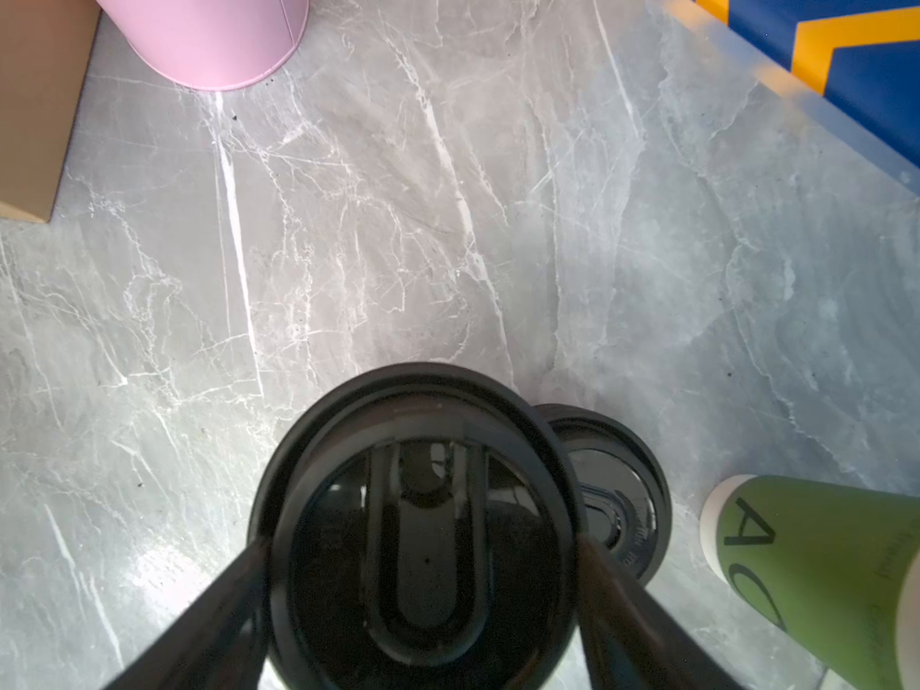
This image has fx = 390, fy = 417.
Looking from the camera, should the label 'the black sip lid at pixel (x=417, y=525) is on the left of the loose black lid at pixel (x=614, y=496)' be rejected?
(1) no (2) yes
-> (1)
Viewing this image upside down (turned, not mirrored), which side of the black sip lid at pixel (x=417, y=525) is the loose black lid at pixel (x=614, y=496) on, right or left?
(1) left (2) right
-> (1)
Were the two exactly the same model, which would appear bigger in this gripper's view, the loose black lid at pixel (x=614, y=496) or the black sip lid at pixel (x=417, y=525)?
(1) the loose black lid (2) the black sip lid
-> (2)
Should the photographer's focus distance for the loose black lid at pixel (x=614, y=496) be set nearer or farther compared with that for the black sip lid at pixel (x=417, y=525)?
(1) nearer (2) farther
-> (2)
